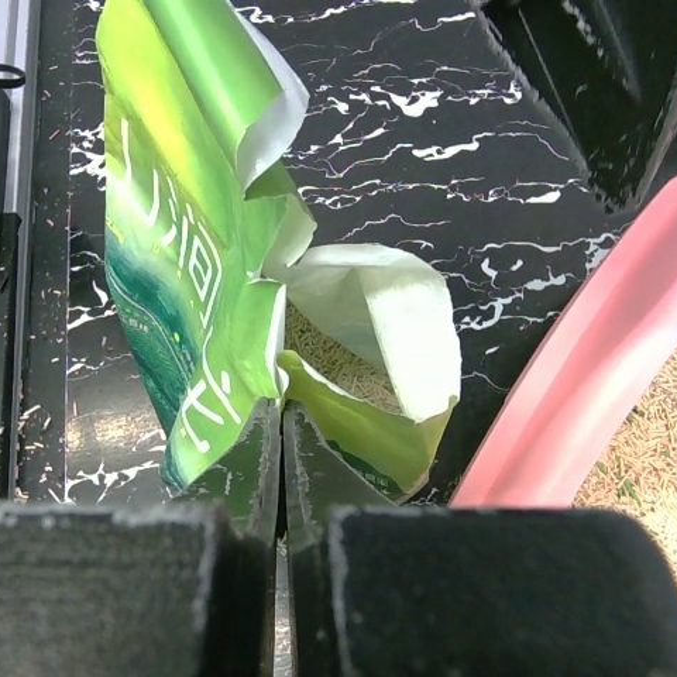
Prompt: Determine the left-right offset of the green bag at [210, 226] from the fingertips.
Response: 0.023 metres to the left

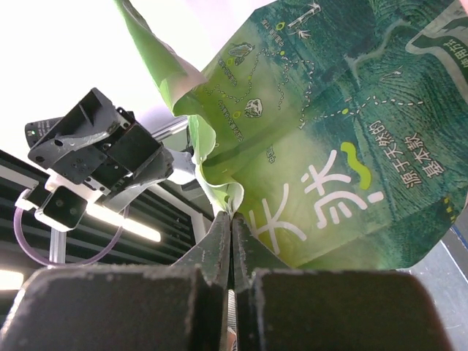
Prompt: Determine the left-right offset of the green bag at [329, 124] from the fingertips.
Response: 0.047 metres to the right

